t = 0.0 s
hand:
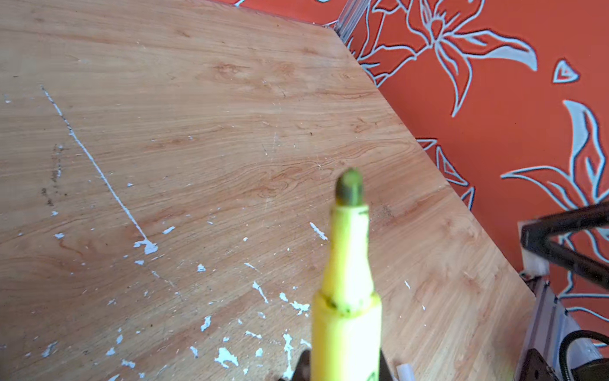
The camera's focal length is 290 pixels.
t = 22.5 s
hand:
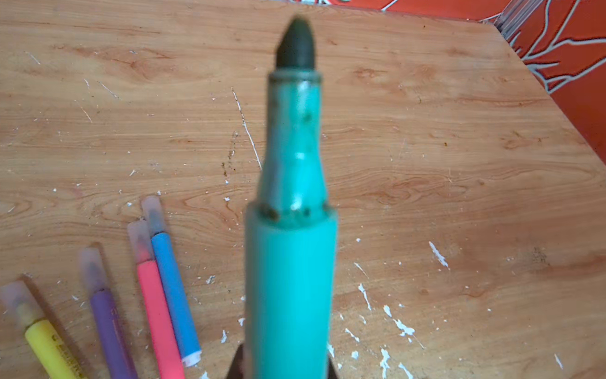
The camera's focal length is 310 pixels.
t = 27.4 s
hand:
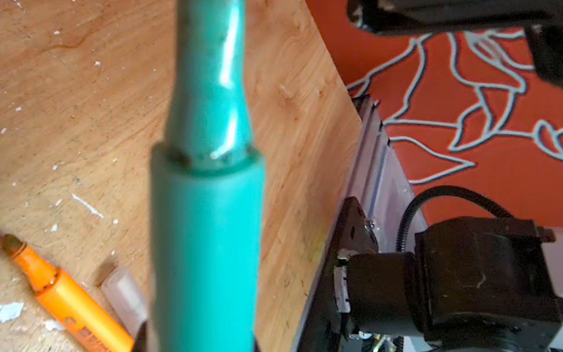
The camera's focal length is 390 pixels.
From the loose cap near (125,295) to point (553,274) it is 27.7 cm.
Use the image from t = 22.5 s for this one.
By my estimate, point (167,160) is 30.4 cm from the camera.
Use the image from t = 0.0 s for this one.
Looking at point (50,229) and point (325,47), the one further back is point (325,47).
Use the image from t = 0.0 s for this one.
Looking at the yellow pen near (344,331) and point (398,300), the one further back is point (398,300).
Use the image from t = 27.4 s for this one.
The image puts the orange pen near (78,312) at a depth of 16.0 cm.
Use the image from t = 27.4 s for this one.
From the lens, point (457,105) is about 60.7 cm away.
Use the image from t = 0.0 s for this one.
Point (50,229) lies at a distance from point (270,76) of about 34.4 cm.
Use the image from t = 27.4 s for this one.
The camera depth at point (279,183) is 34.8 cm.
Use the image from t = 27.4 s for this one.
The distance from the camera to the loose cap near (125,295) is 18.4 cm.
